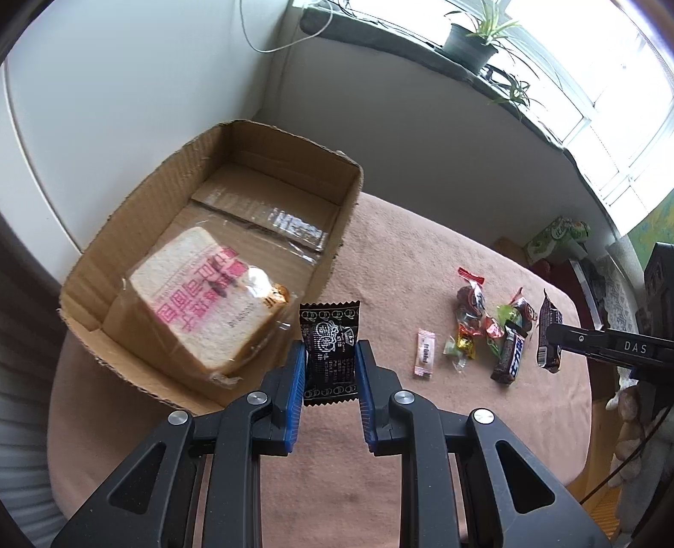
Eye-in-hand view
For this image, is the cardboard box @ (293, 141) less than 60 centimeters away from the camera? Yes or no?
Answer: Yes
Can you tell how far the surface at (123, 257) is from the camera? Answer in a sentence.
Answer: The depth of the surface at (123, 257) is 16.7 centimeters.
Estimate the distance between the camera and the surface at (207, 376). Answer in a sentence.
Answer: From where the picture was taken, the surface at (207, 376) is about 14.0 centimeters away.
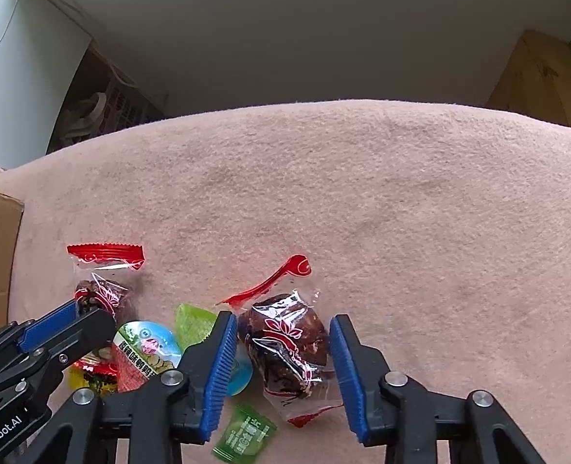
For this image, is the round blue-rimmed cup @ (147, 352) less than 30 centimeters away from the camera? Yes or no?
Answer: Yes
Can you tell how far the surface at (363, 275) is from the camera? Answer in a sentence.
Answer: The depth of the surface at (363, 275) is 13.6 centimeters.
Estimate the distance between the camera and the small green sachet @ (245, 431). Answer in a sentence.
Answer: From where the picture was taken, the small green sachet @ (245, 431) is about 13.0 centimeters away.
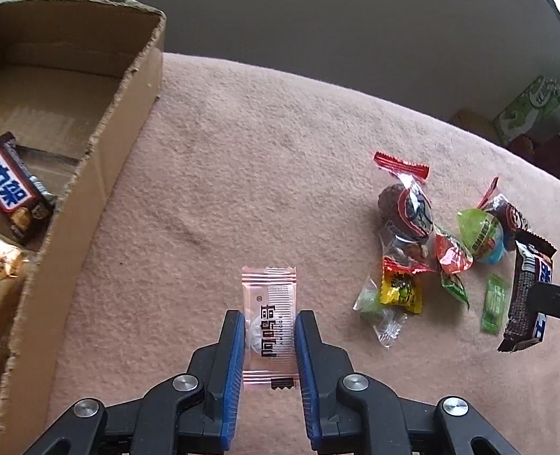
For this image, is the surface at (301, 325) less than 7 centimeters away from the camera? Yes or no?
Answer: No
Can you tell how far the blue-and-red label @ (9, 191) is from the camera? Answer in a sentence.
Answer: The depth of the blue-and-red label @ (9, 191) is 12.6 centimeters.
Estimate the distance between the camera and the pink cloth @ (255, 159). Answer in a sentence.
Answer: From where the picture was taken, the pink cloth @ (255, 159) is about 20.5 centimeters away.
